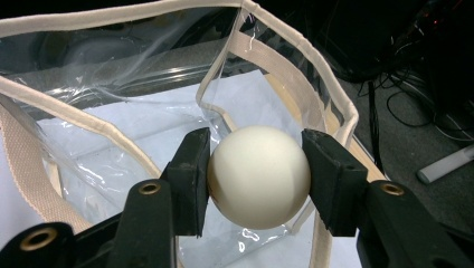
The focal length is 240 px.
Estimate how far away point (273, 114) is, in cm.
40.9
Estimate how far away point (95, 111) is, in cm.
35.7
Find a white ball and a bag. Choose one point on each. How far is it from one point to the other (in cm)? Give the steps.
White ball: pixel (258, 176), depth ~ 8.4 cm
Bag: pixel (112, 112), depth ~ 36.1 cm
Difference in the image plane ~ 19.8 cm
Depth difference = 36.1 - 8.4 = 27.7 cm
Distance = sqrt(difference in the image plane**2 + depth difference**2) = sqrt(19.8**2 + 27.7**2) = 34.0 cm
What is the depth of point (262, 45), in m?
0.27
